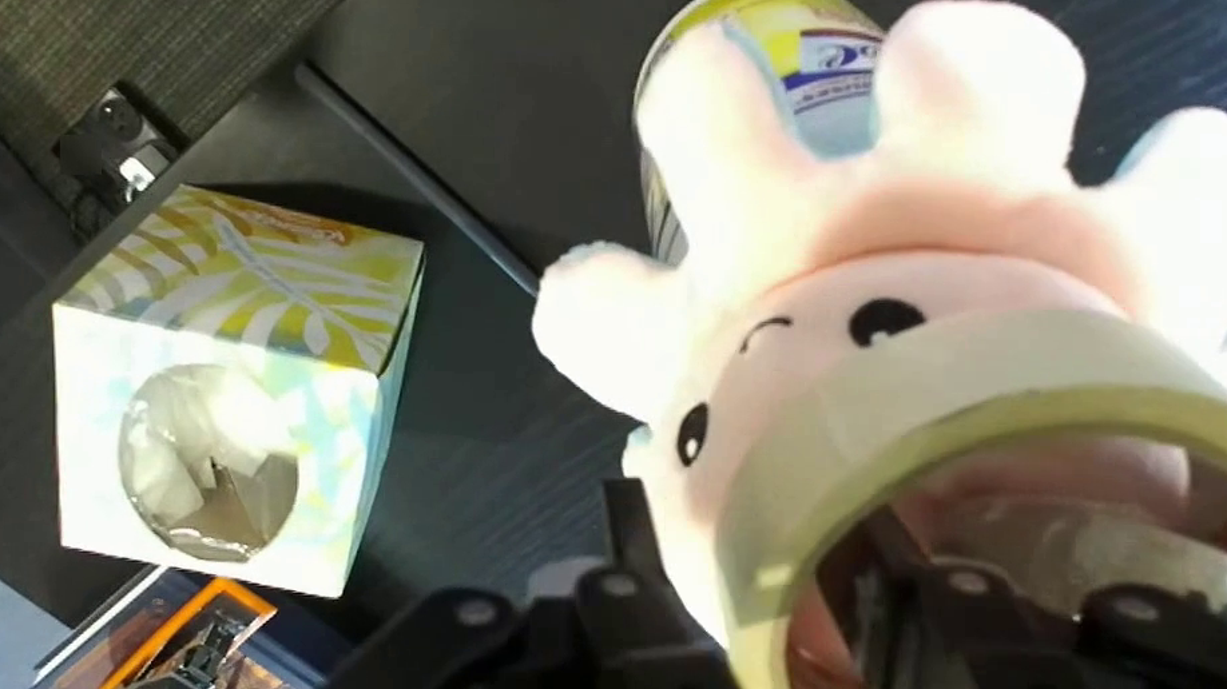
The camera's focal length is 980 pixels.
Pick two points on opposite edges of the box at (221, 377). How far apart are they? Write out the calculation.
Actual size ~ 16.3 cm
Opposite edges: (183, 567), (256, 203)
Size in the image = sqrt((256 - 183)**2 + (567 - 203)**2) = 371 px
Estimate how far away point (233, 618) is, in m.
0.498
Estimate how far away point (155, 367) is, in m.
0.349
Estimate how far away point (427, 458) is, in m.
0.527
